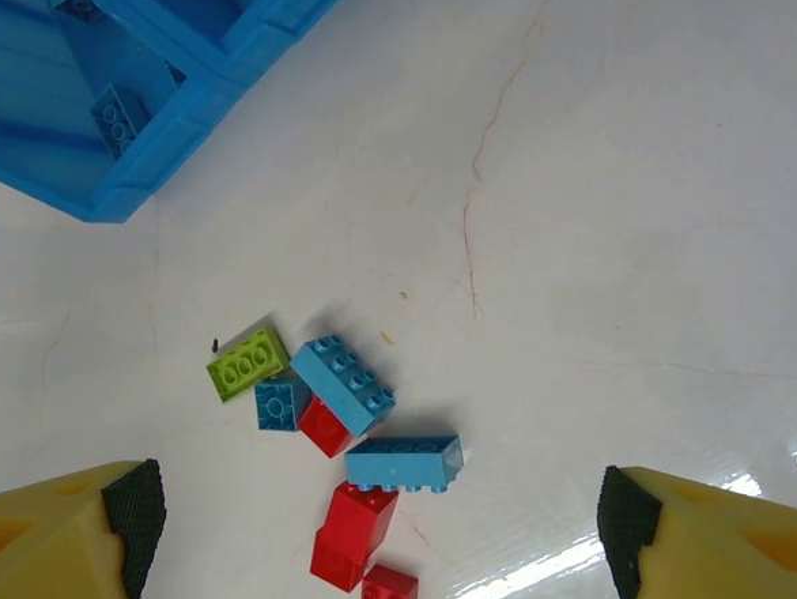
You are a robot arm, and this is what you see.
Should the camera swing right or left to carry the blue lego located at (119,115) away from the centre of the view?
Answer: right
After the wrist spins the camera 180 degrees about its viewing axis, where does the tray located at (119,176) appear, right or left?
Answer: right
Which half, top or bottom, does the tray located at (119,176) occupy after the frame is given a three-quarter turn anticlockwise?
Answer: top
